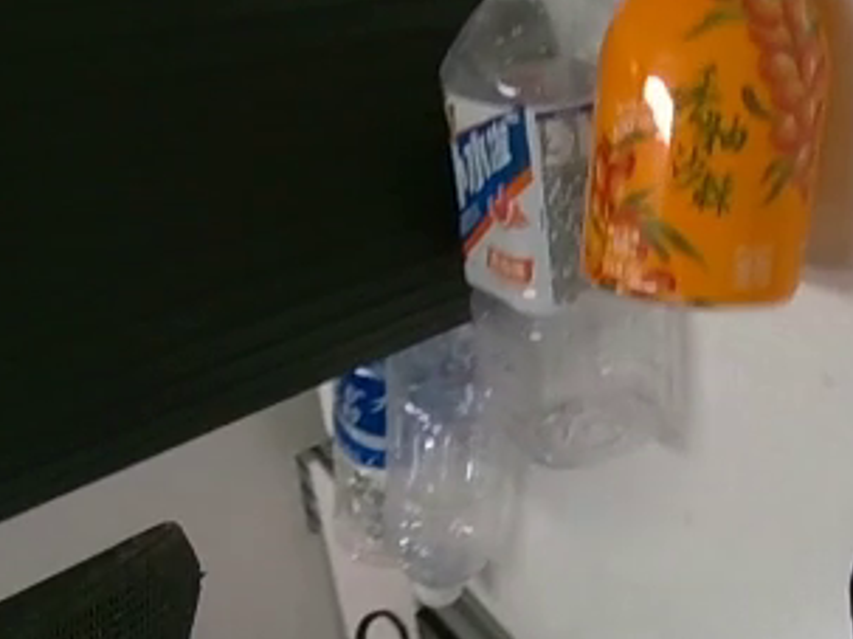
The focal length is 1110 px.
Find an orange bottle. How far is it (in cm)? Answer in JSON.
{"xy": [716, 66], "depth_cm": 27.5}
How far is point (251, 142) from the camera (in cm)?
37.3
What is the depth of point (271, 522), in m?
1.008
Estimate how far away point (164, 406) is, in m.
0.396
